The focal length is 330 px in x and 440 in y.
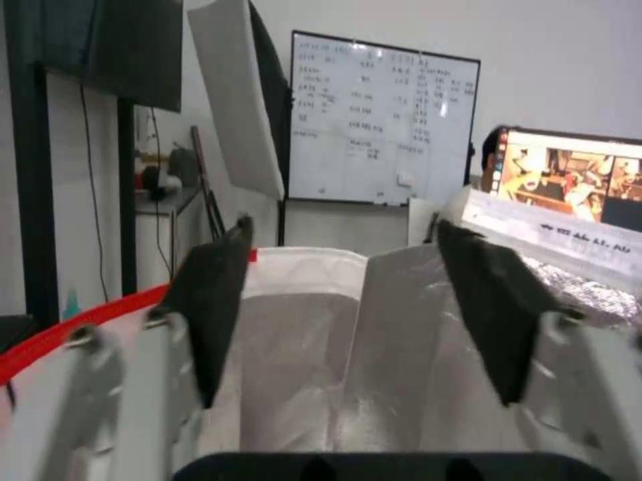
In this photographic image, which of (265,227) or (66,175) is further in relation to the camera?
(265,227)

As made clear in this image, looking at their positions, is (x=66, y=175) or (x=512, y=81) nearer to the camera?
(x=66, y=175)

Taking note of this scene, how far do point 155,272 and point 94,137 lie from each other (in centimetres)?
60.4

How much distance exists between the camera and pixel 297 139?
232.0 centimetres

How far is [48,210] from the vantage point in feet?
1.907

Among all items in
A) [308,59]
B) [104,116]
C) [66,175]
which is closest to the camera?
[66,175]

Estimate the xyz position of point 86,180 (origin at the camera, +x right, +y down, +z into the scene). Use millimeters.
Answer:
(-664, -137, 889)

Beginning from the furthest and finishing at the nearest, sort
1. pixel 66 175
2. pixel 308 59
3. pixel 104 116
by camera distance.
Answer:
1. pixel 308 59
2. pixel 104 116
3. pixel 66 175

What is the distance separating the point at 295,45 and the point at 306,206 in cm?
84.4

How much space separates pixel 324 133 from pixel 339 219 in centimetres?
50.5

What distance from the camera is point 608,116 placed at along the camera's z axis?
259.2 cm

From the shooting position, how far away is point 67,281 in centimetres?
80.9

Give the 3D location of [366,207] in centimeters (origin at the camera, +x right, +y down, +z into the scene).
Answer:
(31.5, -21.9, 253.2)

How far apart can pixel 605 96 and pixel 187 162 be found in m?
3.132

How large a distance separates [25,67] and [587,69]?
129.58 inches

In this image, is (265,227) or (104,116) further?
(265,227)

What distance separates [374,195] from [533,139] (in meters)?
1.351

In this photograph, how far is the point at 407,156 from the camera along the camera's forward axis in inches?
96.65

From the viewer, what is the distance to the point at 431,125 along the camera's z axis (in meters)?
2.449

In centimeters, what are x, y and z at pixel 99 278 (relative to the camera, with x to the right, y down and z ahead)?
(-69.5, 7.7, 98.9)

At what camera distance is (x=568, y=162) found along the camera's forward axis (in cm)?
110.7

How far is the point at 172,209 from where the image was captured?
1504 millimetres

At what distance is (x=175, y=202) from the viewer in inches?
63.72
